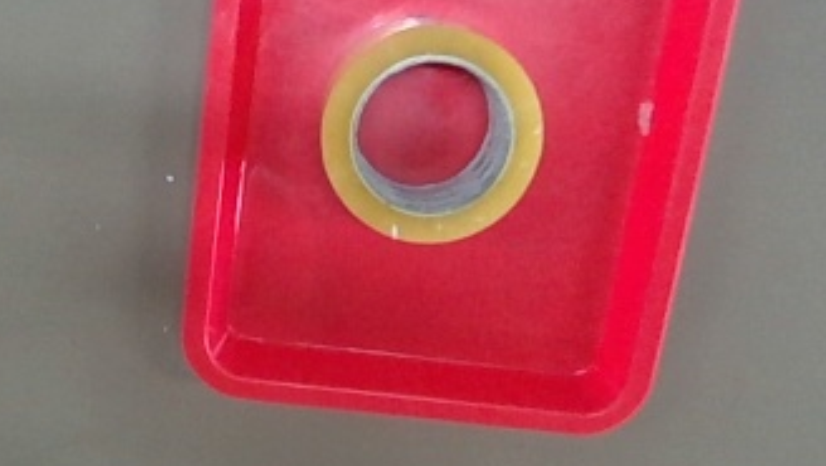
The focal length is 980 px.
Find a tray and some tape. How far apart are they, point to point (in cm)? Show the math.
Tray: at (308, 313), depth ≈ 56.3 cm
Tape: at (434, 134), depth ≈ 53.7 cm
Offset across the image ≈ 12.3 cm
Depth offset = 56.3 - 53.7 = 2.6 cm
Total distance = √(offset across the image² + depth offset²) = √(12.3² + 2.6²) = 12.6 cm
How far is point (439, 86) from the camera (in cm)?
53.1
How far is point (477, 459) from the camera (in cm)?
58.4
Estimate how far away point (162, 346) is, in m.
0.570
